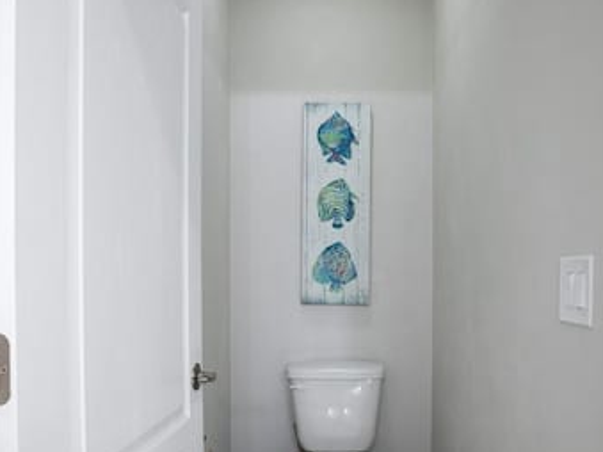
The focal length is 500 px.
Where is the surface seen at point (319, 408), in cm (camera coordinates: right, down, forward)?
(8, 76, 199)

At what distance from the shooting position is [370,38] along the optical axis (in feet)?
7.71

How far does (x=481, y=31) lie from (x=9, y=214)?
4.59 feet

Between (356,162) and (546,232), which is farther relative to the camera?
(356,162)

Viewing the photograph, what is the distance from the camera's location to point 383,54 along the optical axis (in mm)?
2342

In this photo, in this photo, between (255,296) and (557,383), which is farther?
(255,296)

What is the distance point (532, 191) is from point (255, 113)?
149cm

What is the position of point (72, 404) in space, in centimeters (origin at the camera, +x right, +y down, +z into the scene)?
(-32, 26, 70)

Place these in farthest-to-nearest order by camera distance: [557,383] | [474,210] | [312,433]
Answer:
[312,433], [474,210], [557,383]

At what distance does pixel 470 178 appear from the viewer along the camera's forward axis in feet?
5.35

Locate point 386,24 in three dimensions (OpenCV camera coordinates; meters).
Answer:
(0.39, -0.90, 2.36)

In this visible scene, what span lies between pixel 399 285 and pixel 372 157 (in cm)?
59

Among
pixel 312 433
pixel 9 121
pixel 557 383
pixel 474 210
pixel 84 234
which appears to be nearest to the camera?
pixel 9 121

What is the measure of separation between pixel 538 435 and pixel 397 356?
46.9 inches

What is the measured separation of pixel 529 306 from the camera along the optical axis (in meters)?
1.10

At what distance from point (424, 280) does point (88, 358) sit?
1734mm

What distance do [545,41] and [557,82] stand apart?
124 millimetres

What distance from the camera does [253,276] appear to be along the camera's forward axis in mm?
2268

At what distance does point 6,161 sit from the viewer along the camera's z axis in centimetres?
62

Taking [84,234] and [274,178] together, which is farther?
[274,178]

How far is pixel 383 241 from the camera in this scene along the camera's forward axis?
2.26m

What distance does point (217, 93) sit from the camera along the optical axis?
6.96 ft

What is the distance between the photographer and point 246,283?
7.43ft
